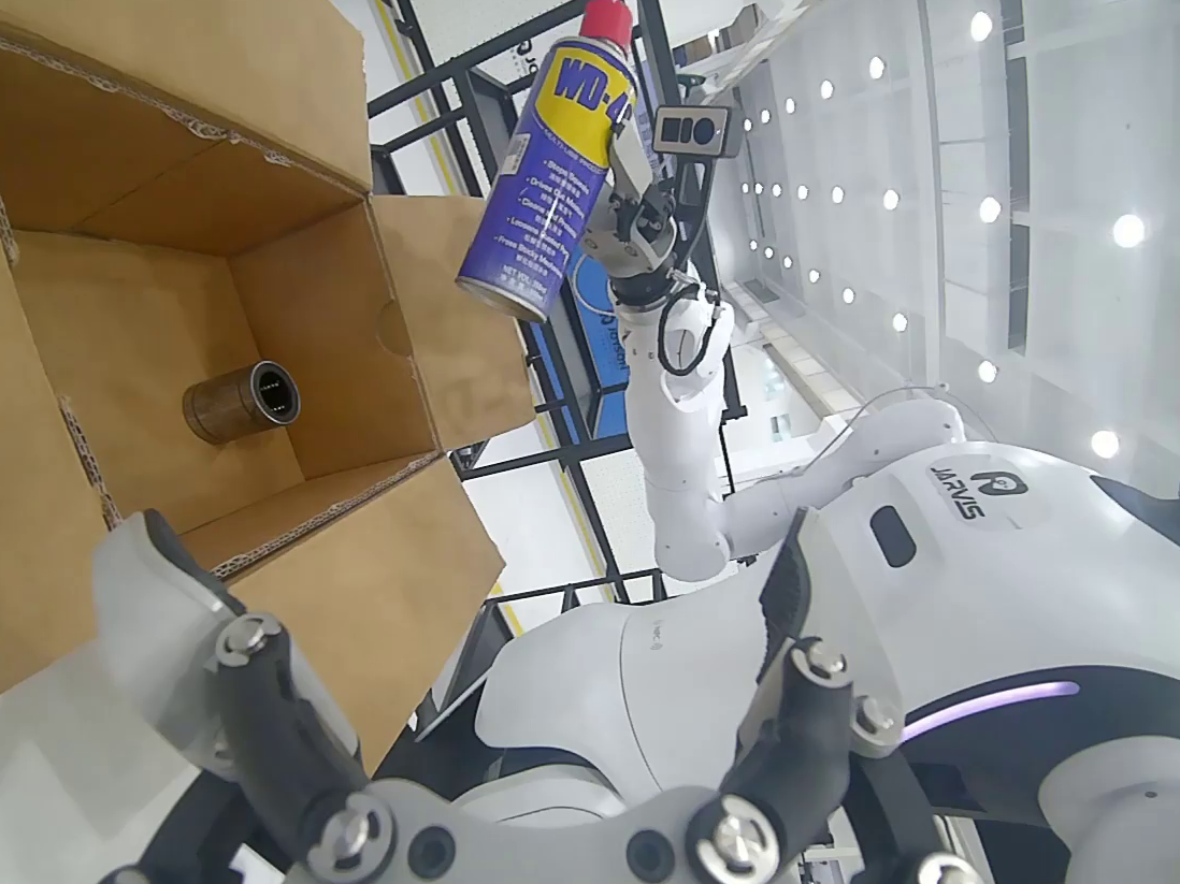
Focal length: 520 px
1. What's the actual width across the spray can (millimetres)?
61 millimeters
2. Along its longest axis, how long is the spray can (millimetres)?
197 millimeters
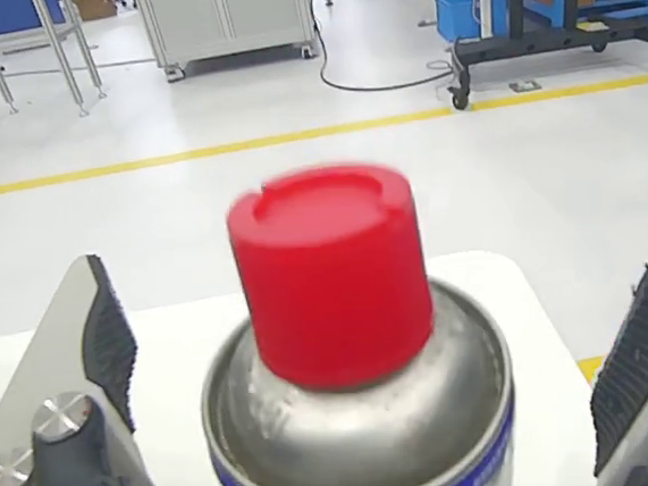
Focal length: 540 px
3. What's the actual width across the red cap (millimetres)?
30 millimeters
